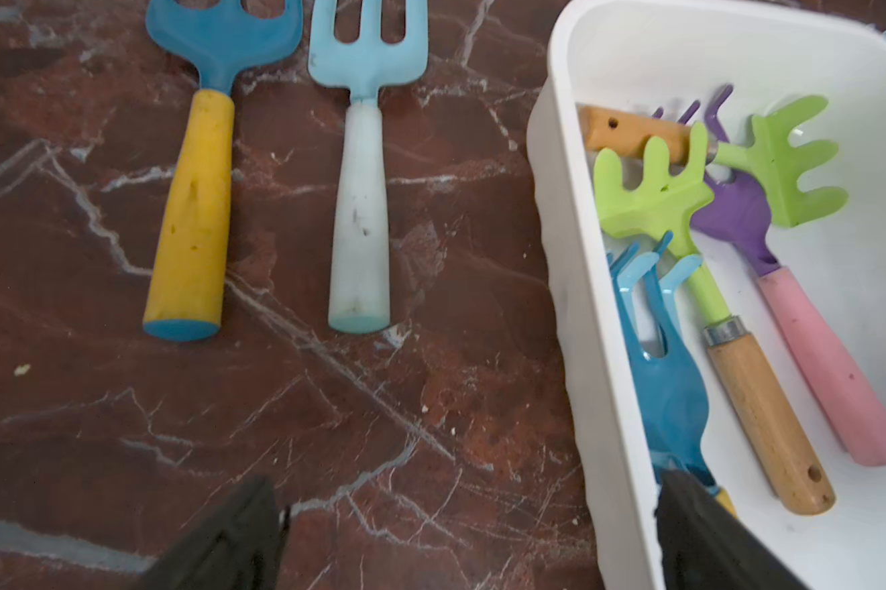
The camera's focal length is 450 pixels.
Q: If a cover slid in from the right edge of the image, would the pale blue hand rake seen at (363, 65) be hidden after or before the pink handle?
A: after
Q: If the pink handle were pushed directly away from the centre of the photo, which way would it move in the image, right or left?
A: right
Q: Counting pixel rows from the top of the image, which of the pale blue hand rake or the pink handle has the higher row index?
A: the pink handle
Q: A caption banner slides in from one edge of the photo. From which edge, bottom or top, must it come to cover the pale blue hand rake before the pink handle?
A: top
